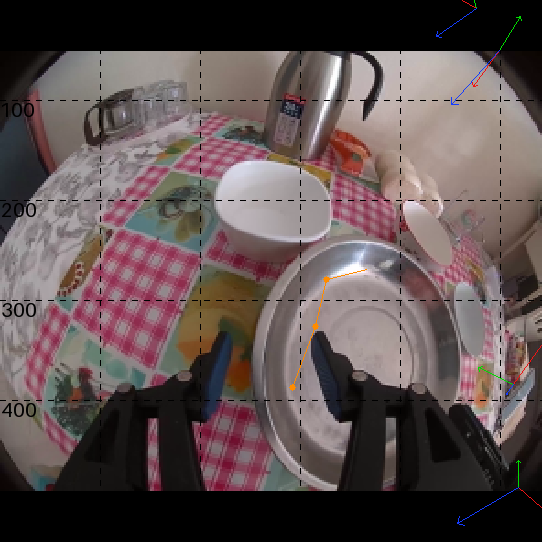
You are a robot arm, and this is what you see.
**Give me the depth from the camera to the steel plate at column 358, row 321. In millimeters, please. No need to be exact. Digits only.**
178

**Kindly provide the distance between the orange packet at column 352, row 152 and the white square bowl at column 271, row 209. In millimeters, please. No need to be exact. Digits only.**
210

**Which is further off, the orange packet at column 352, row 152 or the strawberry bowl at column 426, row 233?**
orange packet

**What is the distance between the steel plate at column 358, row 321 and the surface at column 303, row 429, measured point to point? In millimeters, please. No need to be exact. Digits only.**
107

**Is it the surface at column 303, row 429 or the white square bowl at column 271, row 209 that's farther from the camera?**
white square bowl at column 271, row 209

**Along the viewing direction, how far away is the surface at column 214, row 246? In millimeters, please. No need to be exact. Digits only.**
216

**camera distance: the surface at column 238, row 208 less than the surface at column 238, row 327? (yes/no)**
no

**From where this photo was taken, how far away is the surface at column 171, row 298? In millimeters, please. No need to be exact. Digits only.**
184

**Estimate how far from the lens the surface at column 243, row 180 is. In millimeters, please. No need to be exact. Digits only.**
202

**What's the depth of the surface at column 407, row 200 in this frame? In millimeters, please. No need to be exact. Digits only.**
229

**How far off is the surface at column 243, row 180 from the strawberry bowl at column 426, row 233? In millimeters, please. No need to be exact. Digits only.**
281

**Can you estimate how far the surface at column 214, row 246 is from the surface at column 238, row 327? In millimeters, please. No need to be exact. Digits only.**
91

